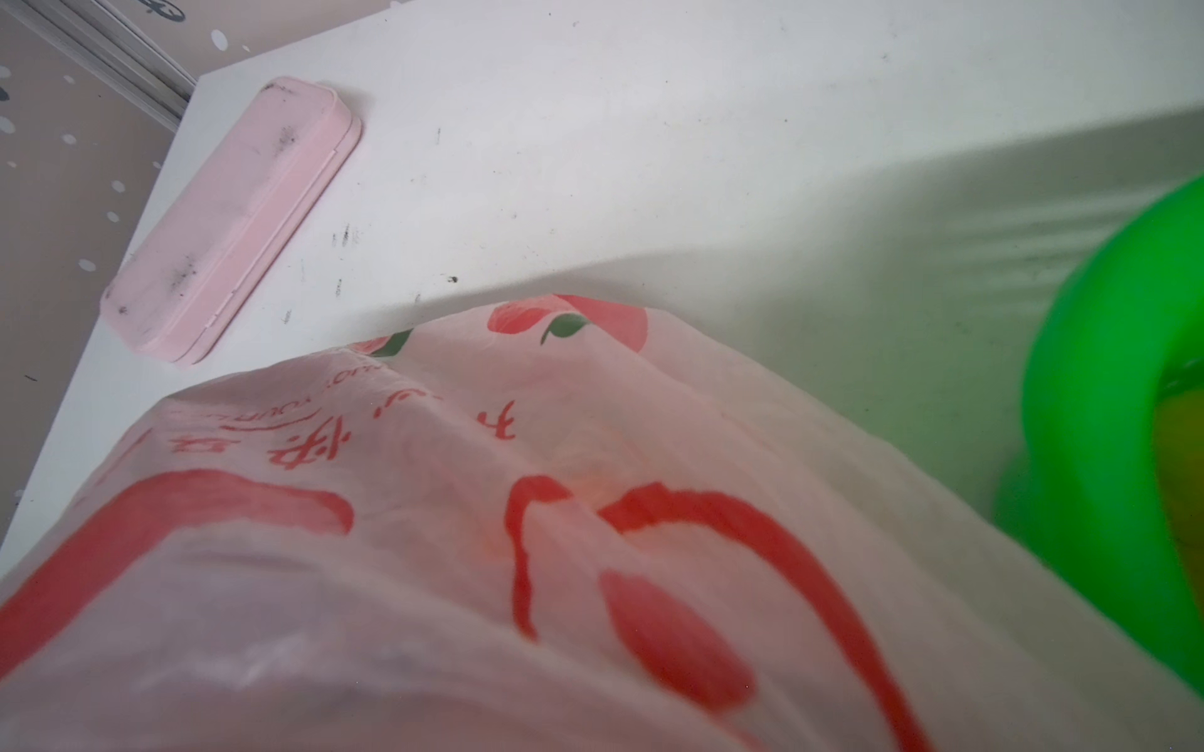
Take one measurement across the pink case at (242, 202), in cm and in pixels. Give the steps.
Real span ~ 20.0 cm
Edges: (135, 351), (326, 87)
Apparent span = sqrt((326 - 135)**2 + (351 - 87)**2) = 326 px
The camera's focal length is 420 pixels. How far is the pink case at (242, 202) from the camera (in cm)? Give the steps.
Distance = focal length * real span / apparent span = 420 * 20.0 / 326 = 25.8 cm
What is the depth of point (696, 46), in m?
0.250
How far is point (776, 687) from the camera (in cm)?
6.4
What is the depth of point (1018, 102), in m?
0.188
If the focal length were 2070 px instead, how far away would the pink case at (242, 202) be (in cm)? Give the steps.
Distance = focal length * real span / apparent span = 2070 * 20.0 / 326 = 127.0 cm
